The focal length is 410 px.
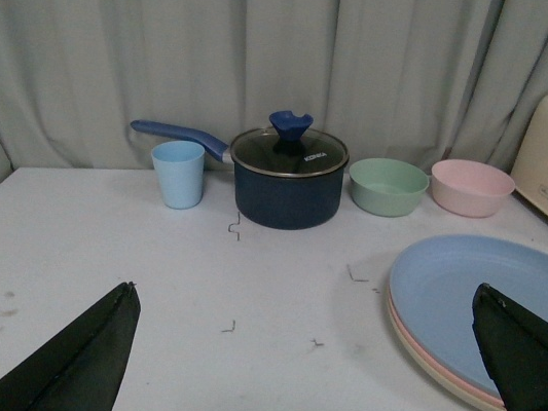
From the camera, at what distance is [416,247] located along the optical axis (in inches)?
19.56

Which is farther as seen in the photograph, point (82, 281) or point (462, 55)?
point (462, 55)

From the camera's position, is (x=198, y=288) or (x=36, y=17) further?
(x=36, y=17)

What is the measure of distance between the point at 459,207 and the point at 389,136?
15.2 cm

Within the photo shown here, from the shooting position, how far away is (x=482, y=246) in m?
0.512

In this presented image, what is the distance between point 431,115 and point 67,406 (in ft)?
2.226

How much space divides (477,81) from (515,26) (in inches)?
3.43

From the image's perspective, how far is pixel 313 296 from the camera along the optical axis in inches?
18.31

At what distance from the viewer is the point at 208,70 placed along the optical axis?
59.6 centimetres

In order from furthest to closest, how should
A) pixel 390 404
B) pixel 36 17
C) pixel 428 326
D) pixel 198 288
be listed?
pixel 36 17 > pixel 198 288 > pixel 428 326 > pixel 390 404

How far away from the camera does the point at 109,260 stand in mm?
512

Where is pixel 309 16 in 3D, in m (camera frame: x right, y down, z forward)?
(0.049, -0.255, 0.550)

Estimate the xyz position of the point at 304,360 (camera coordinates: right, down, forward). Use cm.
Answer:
(2.9, 14.7, 39.2)

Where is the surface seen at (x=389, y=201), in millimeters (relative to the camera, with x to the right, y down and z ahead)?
(166, -5, 600)

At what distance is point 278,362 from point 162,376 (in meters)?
0.107

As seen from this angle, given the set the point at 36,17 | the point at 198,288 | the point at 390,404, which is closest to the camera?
the point at 390,404

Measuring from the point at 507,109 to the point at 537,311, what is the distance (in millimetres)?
343

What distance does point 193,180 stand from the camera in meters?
0.598

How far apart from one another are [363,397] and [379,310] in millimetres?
109

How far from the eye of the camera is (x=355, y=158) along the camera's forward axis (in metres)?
0.690

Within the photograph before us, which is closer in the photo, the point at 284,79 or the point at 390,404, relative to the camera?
the point at 390,404

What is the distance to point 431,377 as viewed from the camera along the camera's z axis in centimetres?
37.8

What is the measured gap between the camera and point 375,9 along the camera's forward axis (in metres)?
0.547
